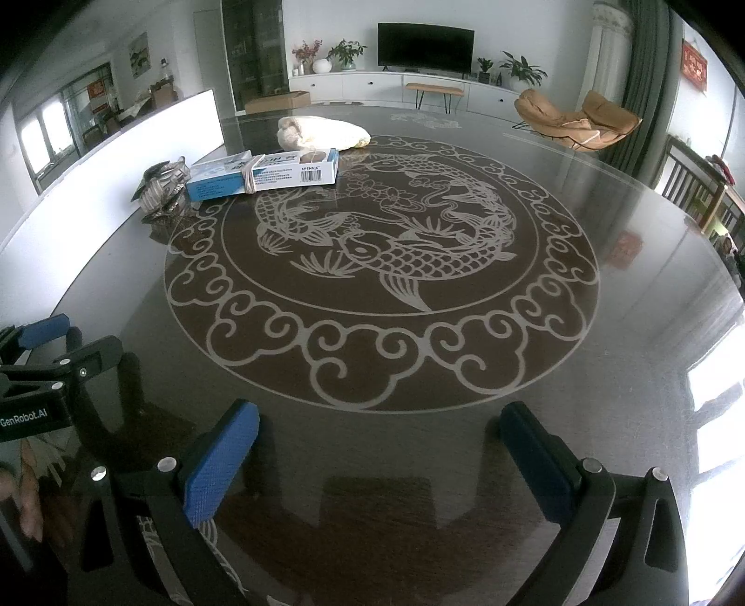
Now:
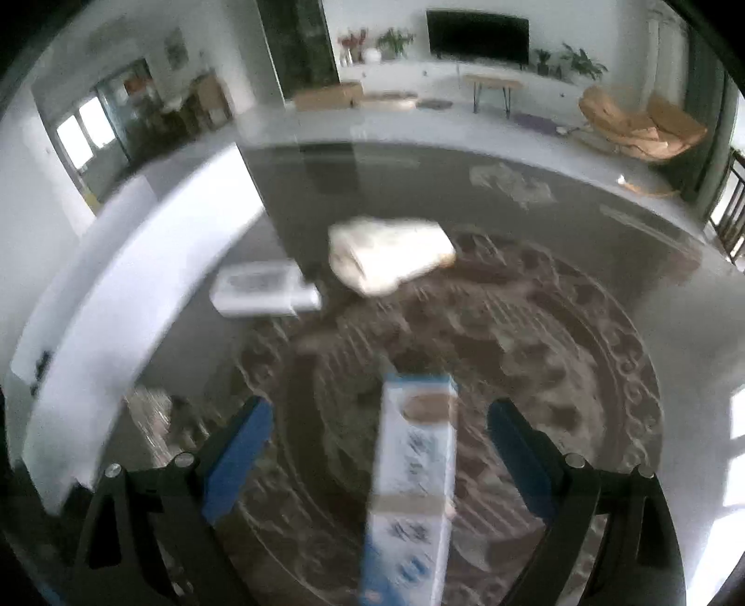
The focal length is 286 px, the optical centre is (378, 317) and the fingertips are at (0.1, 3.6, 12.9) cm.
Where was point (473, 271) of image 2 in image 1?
[386, 149]
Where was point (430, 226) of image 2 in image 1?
[355, 125]
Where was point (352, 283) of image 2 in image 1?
[292, 141]
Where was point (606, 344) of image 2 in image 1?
[506, 183]
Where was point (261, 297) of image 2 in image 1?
[217, 167]
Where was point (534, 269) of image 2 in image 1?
[437, 150]
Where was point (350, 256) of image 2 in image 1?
[291, 122]
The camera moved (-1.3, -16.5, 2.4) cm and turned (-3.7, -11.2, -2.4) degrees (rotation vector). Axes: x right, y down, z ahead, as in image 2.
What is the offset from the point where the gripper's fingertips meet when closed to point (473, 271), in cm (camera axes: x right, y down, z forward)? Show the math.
Same point in image 1: (386, 149)
Lens distortion: too large to triangulate
Depth by eye ~ 23.8 cm
Right of the camera ~ 8.4 cm
Down from the camera ~ -4.0 cm
Offset = (right, down, depth) - fingertips = (8.4, -4.0, 23.8) - (0.1, 3.6, 12.9) = (8.3, -7.6, 10.9) cm
Would closing now pinch that exact spot? no
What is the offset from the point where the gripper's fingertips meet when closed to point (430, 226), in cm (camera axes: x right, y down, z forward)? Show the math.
Same point in image 1: (355, 125)
Lens distortion: too large to triangulate
Depth by eye ~ 24.2 cm
Right of the camera ~ 4.6 cm
Down from the camera ~ -8.0 cm
Offset = (right, down, depth) - fingertips = (4.6, -8.0, 24.2) - (0.1, 3.6, 12.9) = (4.5, -11.6, 11.3) cm
Would closing now pinch that exact spot? no
